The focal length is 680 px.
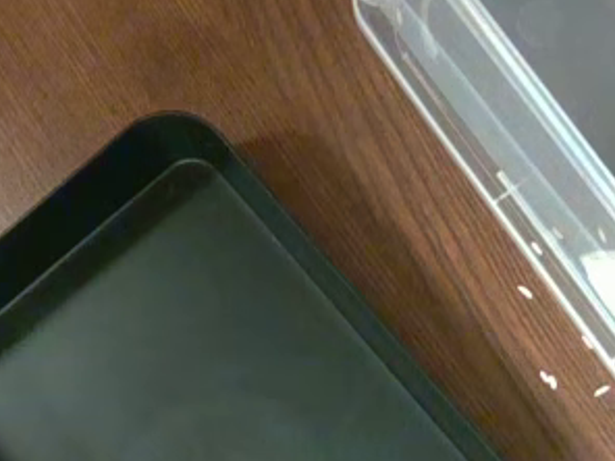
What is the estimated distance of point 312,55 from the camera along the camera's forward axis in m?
0.311

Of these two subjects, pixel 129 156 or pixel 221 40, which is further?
pixel 221 40

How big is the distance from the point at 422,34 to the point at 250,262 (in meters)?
0.120

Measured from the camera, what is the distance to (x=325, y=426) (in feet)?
0.943

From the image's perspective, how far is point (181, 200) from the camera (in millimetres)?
304

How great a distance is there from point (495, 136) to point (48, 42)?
20.4cm

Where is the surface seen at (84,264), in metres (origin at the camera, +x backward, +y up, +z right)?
(-0.302, -0.016, -0.099)

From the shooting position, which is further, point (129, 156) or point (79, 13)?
point (79, 13)

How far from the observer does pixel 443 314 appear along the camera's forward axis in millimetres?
292

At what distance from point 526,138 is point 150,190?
0.162 meters

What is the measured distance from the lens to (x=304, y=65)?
0.310 meters

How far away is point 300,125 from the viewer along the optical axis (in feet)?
1.006

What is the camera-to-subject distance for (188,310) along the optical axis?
0.975ft

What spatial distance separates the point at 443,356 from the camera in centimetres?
29.0

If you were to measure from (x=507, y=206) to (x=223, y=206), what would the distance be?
0.125 metres

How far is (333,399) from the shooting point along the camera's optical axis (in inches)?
11.37

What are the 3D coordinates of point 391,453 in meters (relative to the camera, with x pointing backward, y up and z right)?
(-0.285, -0.097, 0.036)

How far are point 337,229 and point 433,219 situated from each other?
0.139 ft

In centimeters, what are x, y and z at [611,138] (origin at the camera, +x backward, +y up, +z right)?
(-29.7, 4.1, 13.5)

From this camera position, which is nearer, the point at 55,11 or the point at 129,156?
the point at 129,156
